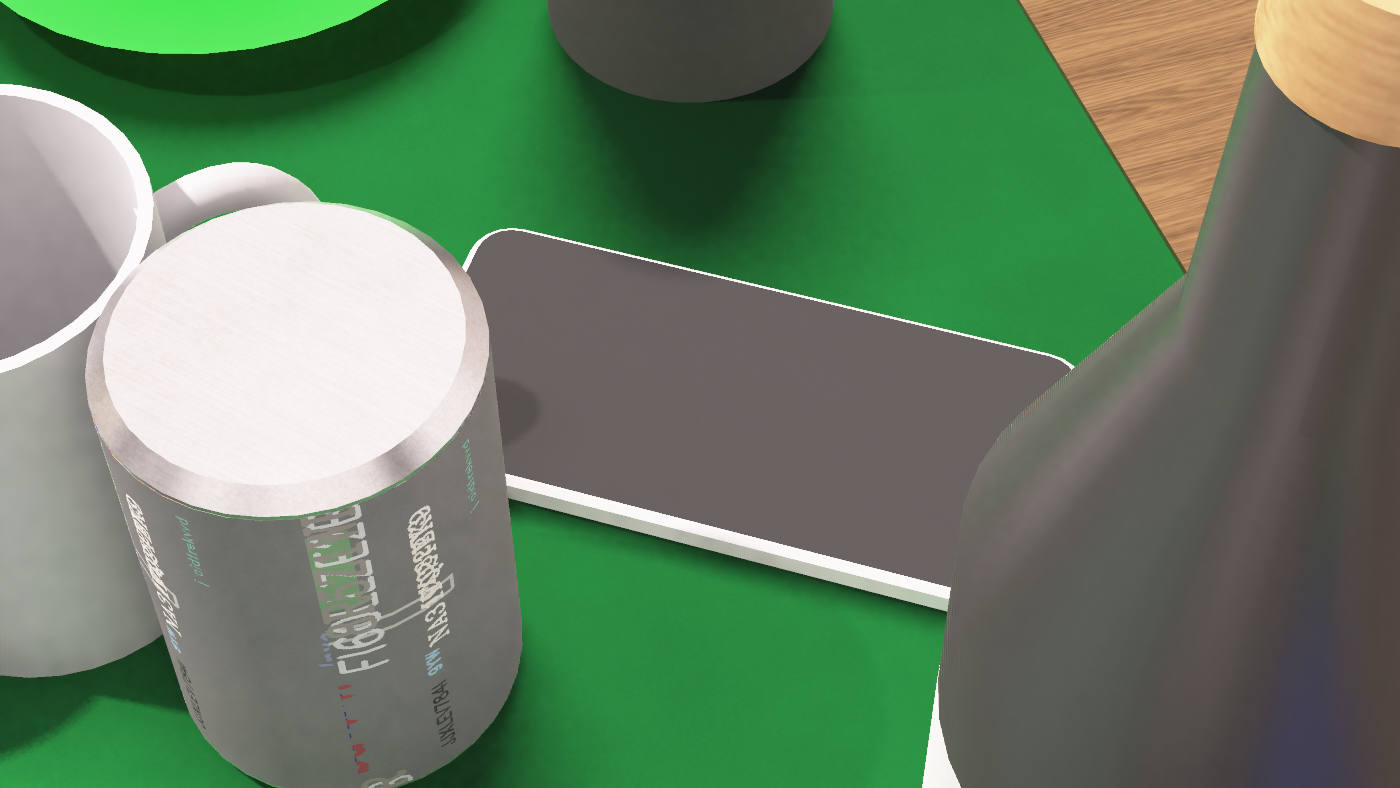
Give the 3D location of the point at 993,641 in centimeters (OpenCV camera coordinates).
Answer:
(3.8, 3.2, 32.6)

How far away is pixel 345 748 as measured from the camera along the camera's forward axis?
504 mm

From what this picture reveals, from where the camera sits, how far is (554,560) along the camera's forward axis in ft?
1.837

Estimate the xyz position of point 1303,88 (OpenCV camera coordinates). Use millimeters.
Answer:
(60, -31, 250)

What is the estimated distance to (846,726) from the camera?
1.751ft

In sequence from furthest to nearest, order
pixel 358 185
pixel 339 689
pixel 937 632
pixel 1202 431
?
pixel 358 185 → pixel 937 632 → pixel 339 689 → pixel 1202 431

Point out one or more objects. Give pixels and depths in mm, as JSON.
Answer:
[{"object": "can", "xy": [315, 489], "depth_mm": 439}]

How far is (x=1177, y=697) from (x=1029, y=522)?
0.030 metres

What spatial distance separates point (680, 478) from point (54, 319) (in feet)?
0.476

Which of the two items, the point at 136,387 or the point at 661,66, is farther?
the point at 661,66

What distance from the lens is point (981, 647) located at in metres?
0.328

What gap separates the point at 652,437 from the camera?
0.570m

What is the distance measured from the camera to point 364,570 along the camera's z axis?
1.500 feet

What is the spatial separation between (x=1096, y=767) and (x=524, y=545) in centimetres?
26.2

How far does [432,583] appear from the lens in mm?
473

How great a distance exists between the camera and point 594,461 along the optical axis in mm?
566

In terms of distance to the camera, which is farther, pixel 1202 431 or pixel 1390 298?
pixel 1202 431

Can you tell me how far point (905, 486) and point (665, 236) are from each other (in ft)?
0.323
